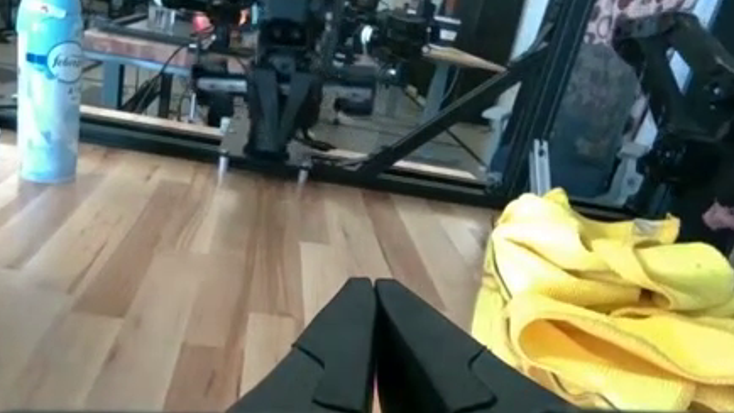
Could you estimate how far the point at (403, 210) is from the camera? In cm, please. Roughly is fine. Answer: 72 centimeters
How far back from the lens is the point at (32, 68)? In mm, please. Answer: 513 millimeters
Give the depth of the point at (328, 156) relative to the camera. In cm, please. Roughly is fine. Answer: 78 centimeters
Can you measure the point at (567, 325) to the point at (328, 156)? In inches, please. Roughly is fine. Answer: 21 inches
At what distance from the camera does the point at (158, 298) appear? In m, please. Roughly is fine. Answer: 0.41 meters
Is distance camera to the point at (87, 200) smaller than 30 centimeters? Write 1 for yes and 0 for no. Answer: 0
